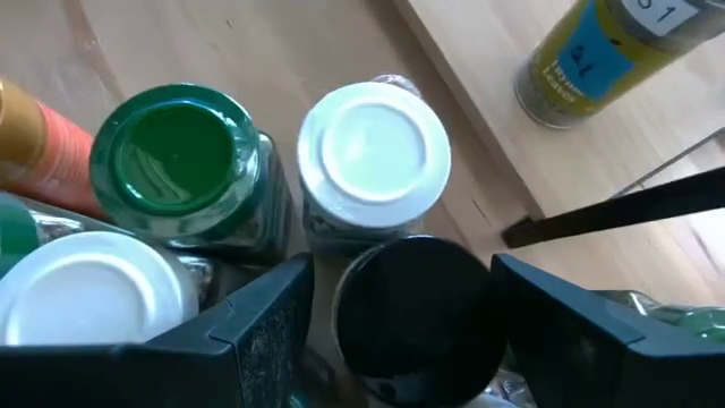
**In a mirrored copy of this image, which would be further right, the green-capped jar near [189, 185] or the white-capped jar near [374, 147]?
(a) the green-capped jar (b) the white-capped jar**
a

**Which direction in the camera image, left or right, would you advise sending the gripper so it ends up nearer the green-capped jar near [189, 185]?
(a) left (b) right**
a

